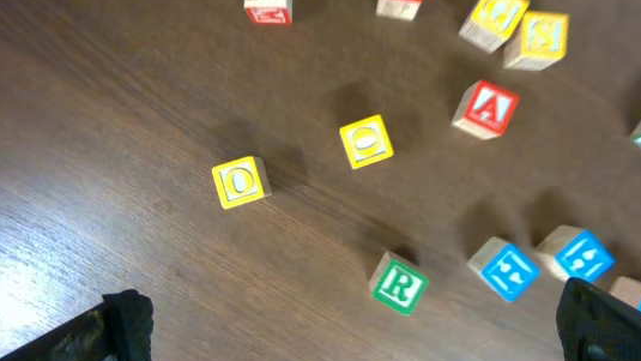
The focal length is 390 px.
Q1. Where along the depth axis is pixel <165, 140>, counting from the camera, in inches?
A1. ~12.2 inches

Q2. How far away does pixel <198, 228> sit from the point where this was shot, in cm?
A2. ~30.8 centimeters

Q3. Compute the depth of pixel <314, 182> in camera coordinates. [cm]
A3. ~30.1 centimeters

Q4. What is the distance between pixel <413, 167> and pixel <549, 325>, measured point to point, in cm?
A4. ~21.5 centimeters

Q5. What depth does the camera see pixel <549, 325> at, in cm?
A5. ~8.6 centimeters

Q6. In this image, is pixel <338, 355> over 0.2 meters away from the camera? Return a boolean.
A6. true

